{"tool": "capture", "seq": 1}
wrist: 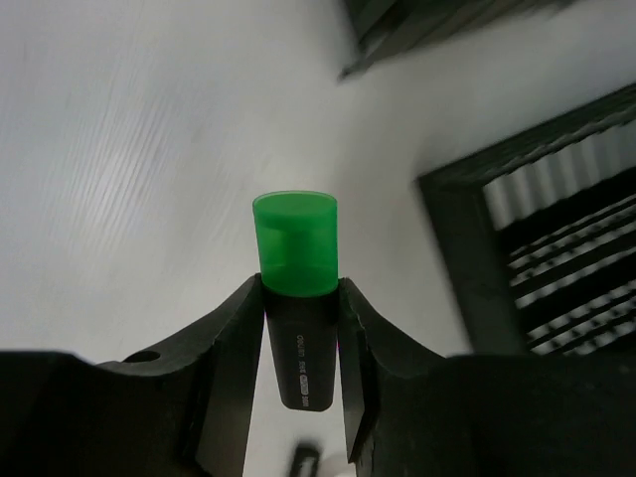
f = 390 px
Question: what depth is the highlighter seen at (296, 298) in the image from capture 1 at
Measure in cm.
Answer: Around 12.6 cm.

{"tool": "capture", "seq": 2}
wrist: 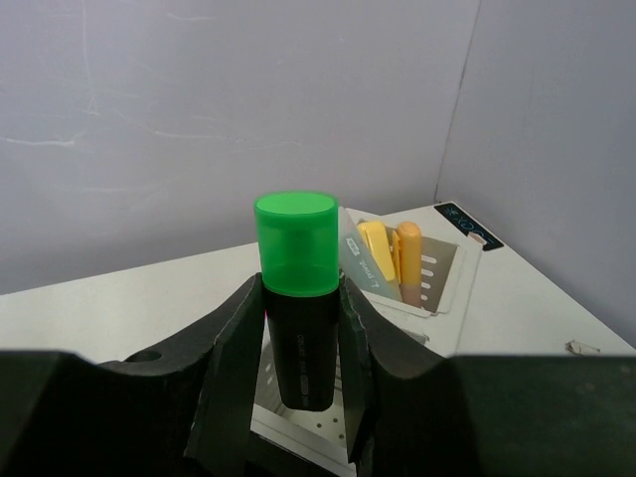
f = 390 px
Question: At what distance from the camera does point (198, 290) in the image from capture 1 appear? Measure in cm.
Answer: Around 30.9 cm.

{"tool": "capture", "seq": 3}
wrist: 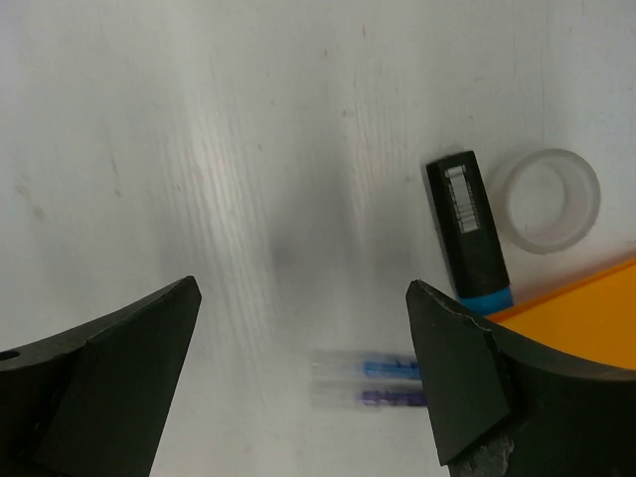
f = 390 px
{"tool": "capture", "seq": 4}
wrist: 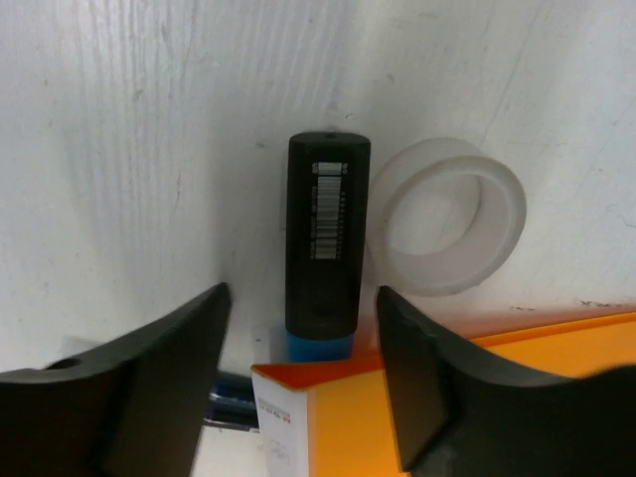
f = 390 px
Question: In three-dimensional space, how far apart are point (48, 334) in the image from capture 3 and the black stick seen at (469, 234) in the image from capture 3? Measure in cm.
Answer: Around 24.7 cm.

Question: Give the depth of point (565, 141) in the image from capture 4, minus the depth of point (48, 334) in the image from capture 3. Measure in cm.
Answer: -9.9 cm.

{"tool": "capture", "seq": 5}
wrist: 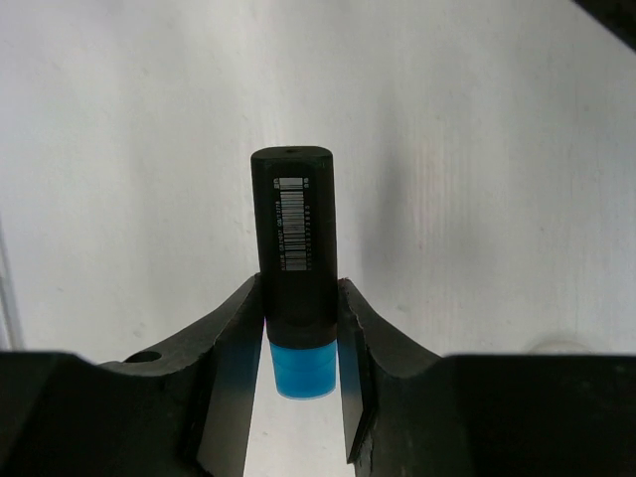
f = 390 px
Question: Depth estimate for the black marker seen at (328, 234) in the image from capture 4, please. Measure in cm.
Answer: Around 12.2 cm.

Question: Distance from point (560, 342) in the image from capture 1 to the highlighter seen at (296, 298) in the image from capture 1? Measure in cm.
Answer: Around 36.5 cm.

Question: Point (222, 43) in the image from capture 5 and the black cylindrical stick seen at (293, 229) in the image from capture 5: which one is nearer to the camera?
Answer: The black cylindrical stick seen at (293, 229) in the image from capture 5.

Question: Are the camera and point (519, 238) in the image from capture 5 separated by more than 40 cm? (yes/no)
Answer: No.

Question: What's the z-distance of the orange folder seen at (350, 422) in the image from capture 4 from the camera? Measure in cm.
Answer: Around 16.2 cm.

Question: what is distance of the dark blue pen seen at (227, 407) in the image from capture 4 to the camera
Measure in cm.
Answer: Around 17.6 cm.

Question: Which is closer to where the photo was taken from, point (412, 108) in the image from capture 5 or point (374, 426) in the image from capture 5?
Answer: Point (374, 426) in the image from capture 5.

